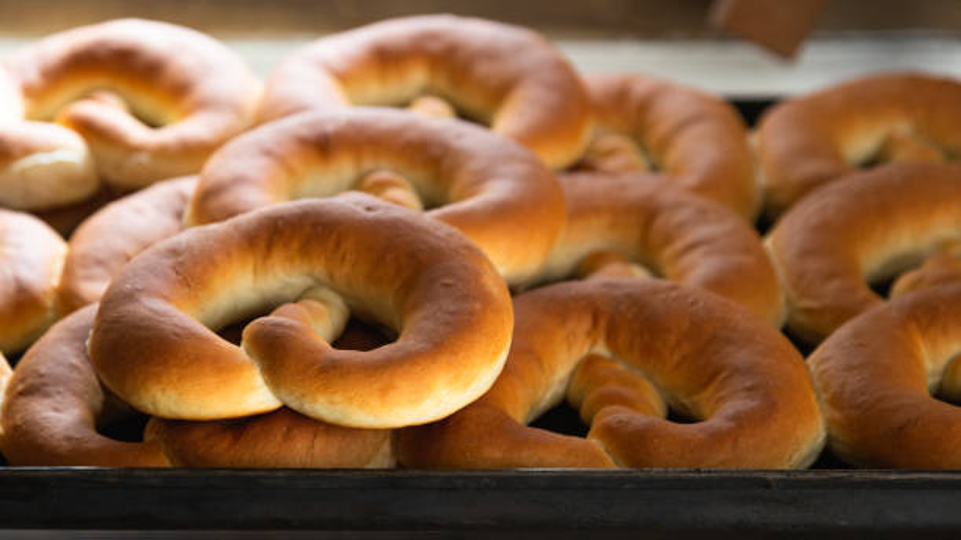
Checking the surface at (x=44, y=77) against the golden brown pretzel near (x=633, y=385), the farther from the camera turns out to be the surface at (x=44, y=77).
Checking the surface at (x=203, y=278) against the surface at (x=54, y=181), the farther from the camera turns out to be the surface at (x=54, y=181).
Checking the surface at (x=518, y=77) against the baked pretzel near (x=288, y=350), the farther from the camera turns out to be the surface at (x=518, y=77).
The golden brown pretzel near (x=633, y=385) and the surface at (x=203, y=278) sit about 149 mm from each other.
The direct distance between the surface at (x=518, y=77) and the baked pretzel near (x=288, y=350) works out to 222 mm.
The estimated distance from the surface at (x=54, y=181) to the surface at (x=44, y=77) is 55 mm.
